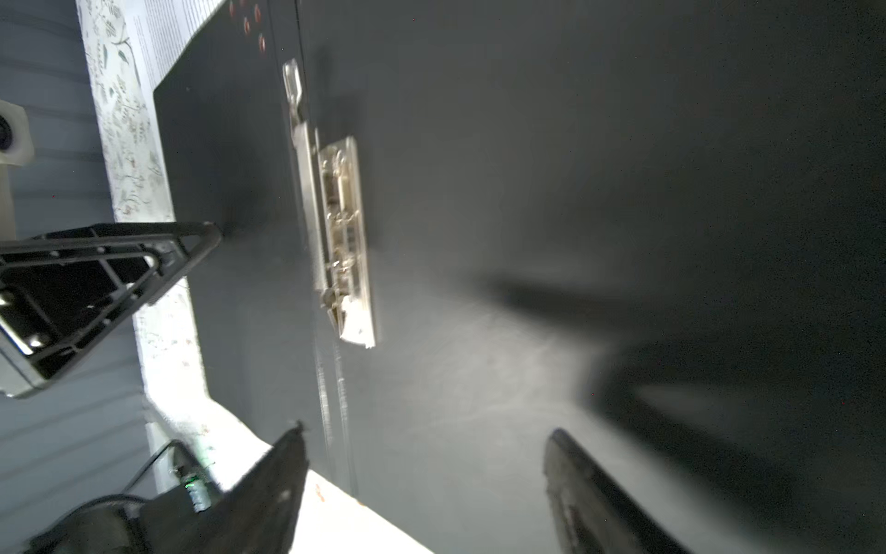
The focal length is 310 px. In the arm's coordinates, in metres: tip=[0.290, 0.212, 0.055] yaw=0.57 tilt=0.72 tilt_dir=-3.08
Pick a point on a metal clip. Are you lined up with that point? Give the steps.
Metal clip: at (339, 268)
Spot straight below the gripper: (486, 388)
Offset right in the image ≈ -0.086 m
Offset up in the image ≈ 0.040 m
Image right, in the arm's axes = (cos(yaw), sin(yaw)) = (cos(0.57), sin(0.57)) = (0.842, 0.540)
Image up, in the arm's axes = (-sin(yaw), cos(yaw)) = (-0.540, 0.842)
Move = offset right · image right + offset up · image up = -0.086 · (0.842, 0.540) + 0.040 · (-0.540, 0.842) = (-0.094, -0.013) m
Goal = tip + move = (0.290, 0.212) + (-0.094, -0.013) = (0.196, 0.199) m
Length of the move = √((-0.094)² + (-0.013)²) = 0.095 m
Lined up (within 0.02 m)? 0.095 ≥ 0.02, so no
